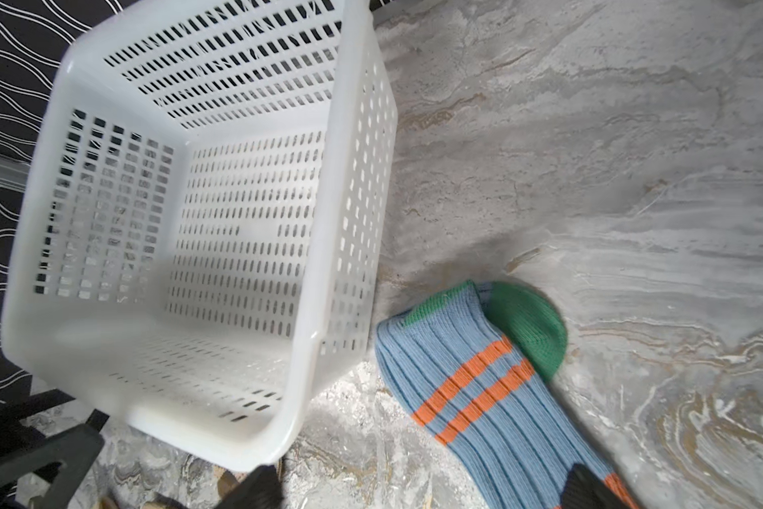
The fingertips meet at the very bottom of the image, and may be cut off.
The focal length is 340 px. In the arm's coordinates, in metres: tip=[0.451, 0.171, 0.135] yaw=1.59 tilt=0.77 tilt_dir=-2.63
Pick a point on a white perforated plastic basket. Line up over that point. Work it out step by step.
White perforated plastic basket: at (206, 217)
Spot straight below the gripper: (505, 427)
Error right in the picture ~ -0.294 m
Error up in the picture ~ 0.167 m
Picture right, in the arm's axes = (cos(yaw), sin(yaw)) = (cos(1.59), sin(1.59)) = (-0.019, 1.000)
Picture up, in the arm's axes = (-sin(yaw), cos(yaw)) = (-1.000, -0.019)
Move = error right * picture right + error up * picture up = -0.294 * (-0.019, 1.000) + 0.167 * (-1.000, -0.019) = (-0.161, -0.297) m
New position = tip + move = (0.451, 0.171) + (-0.161, -0.297) = (0.290, -0.126) m
Length of the move = sqrt((-0.161)**2 + (-0.297)**2) = 0.338 m
Lined up before the move (within 0.02 m)? 0.338 >= 0.02, so no
